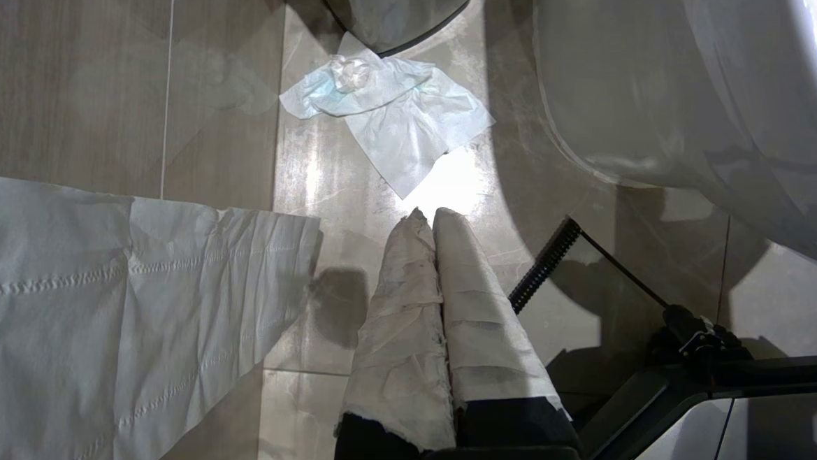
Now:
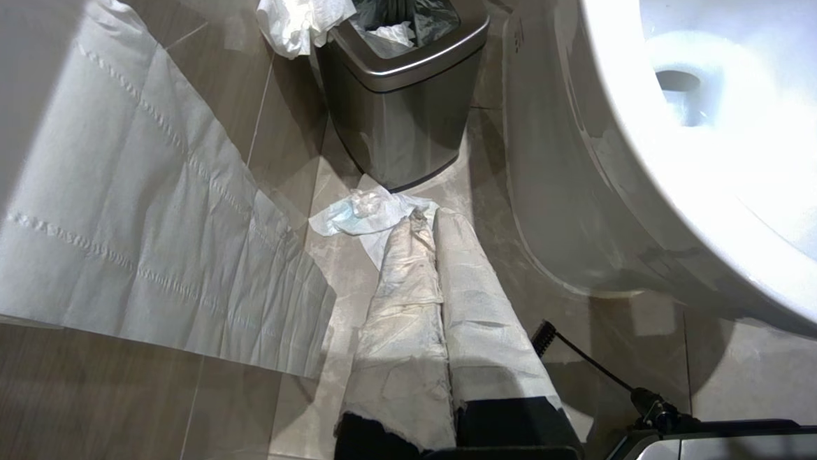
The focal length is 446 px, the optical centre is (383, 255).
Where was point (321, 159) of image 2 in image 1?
[287, 10]
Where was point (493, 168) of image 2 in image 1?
[515, 16]
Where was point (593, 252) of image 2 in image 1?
[642, 143]
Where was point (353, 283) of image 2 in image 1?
[341, 177]
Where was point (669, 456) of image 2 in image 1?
[717, 415]
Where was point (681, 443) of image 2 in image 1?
[733, 402]
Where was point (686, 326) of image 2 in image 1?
[731, 218]
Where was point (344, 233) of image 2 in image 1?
[326, 114]
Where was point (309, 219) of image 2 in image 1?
[280, 97]
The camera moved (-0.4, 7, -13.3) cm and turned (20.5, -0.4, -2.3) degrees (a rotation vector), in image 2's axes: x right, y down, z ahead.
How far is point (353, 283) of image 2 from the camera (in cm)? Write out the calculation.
In image 1: (341, 177)
Lens distortion: small
Without the rotation = (341, 177) rotated by (-20.5, 0.4, 2.3) degrees = (344, 337)
Shift in y = 337 − 283 = 54 px
Pixels from centre = 337 − 255 = 82 px
Depth = (focal length × move down − pixels from centre × move ahead) ÷ shift = (446 × 7 − 82 × (-13.3)) ÷ 54 = (3122 − (-1090.6)) ÷ 54 = 4212.6 ÷ 54 = 78.0 cm
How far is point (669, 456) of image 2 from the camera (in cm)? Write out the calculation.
In image 1: (717, 415)
Lens distortion: small
Without the rotation = (717, 415) rotated by (-20.5, 0.4, 2.3) degrees = (792, 653)
Shift in y = 653 − 456 = 197 px
Pixels from centre = 653 − 255 = 398 px
Depth = (focal length × move down − pixels from centre × move ahead) ÷ shift = (446 × 7 − 398 × (-13.3)) ÷ 197 = (3122 − (-5293.4)) ÷ 197 = 8415.4 ÷ 197 = 42.7 cm
